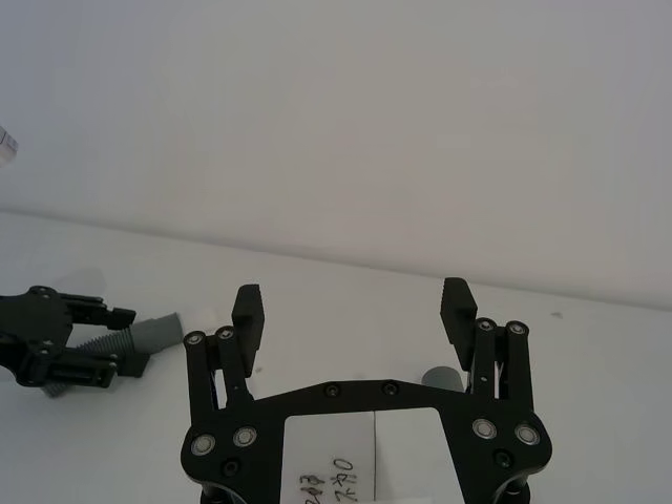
What's the camera depth reading for the spot at 633,395? (in meters)
Answer: Looks like 0.308 m.
Could you check if the spot at 314,159 is closer to the camera than 0.9 m?
Answer: yes
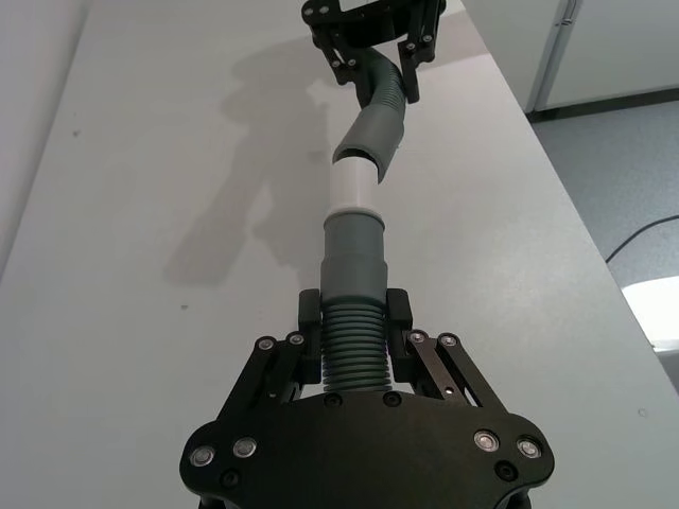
What's the camera depth reading for the spot at 560,135? (in meters)
Answer: Looks like 1.560 m.
Could you check if the spot at 228,312 is closer to the camera than 0.17 m?
Answer: no
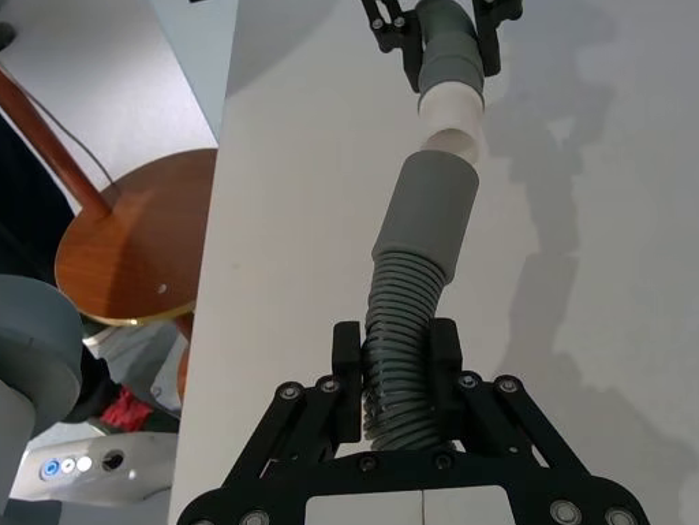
What's the camera depth reading for the spot at 131,66? (in meters)
Answer: Looks like 2.548 m.
Could you check if the spot at 115,25 is closer to the camera than 6 m?
Answer: yes
